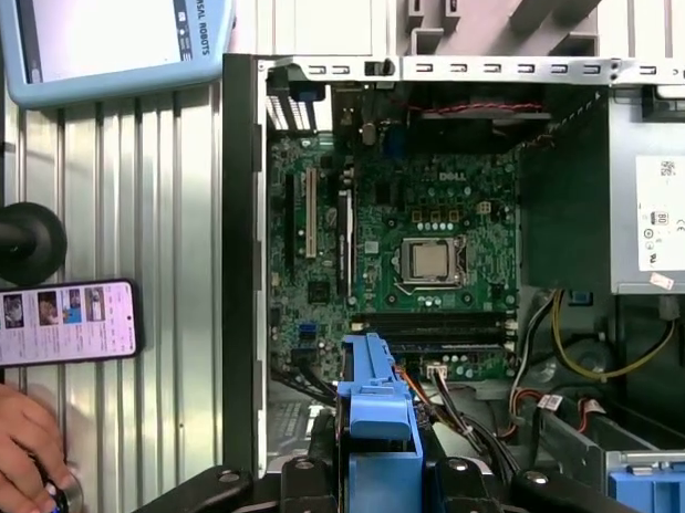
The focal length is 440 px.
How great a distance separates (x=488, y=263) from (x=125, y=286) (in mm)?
359

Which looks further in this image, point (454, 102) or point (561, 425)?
point (561, 425)

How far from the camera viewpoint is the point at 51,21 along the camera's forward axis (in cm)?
42.5

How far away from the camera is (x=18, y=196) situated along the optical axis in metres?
0.448

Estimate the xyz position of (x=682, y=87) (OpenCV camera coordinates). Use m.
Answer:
(0.222, -0.110, 0.284)

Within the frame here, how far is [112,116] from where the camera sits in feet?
1.486

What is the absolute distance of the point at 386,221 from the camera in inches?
17.03

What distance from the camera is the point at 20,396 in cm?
42.8

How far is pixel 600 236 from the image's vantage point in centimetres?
30.6

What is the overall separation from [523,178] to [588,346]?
183 millimetres

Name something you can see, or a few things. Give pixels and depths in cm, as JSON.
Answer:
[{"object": "tablet", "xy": [103, 42], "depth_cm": 42.3}, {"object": "blue bracket", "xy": [377, 418], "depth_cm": 12.3}, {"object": "phone", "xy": [64, 322], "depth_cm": 43.1}]

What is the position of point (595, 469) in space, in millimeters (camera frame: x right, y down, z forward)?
(175, 147, 296)

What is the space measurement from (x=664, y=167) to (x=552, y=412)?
8.13 inches

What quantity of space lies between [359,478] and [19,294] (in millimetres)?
454

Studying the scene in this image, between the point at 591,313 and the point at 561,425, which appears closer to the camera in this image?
the point at 561,425

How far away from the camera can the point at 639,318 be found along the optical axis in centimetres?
40.8

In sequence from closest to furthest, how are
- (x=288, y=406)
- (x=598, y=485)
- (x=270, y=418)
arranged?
(x=598, y=485) < (x=270, y=418) < (x=288, y=406)

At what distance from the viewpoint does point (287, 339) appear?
0.426 m
